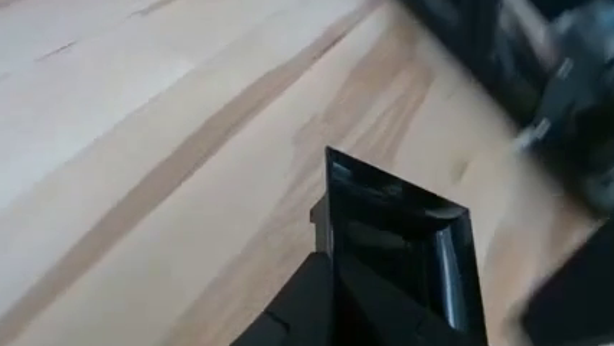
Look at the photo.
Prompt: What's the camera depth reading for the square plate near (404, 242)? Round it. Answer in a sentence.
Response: The distance from the camera to the square plate near (404, 242) is 13cm.

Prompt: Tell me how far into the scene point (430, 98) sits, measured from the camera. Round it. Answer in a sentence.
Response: The distance from the camera to point (430, 98) is 37cm.

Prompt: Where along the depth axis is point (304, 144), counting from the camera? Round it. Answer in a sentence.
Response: Point (304, 144) sits 29cm from the camera.

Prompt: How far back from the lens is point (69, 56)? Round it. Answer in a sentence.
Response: Point (69, 56) is at a depth of 23cm.

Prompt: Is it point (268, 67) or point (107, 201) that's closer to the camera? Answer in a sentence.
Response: Between point (268, 67) and point (107, 201), the one closer to the camera is point (107, 201).

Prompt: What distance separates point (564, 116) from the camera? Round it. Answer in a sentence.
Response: The distance between the camera and point (564, 116) comes out to 40cm.

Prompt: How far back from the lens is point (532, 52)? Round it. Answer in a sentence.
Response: Looking through the camera, point (532, 52) is about 45cm away.

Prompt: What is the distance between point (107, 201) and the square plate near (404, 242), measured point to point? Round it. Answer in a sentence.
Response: The vector from point (107, 201) to the square plate near (404, 242) has a length of 14cm.

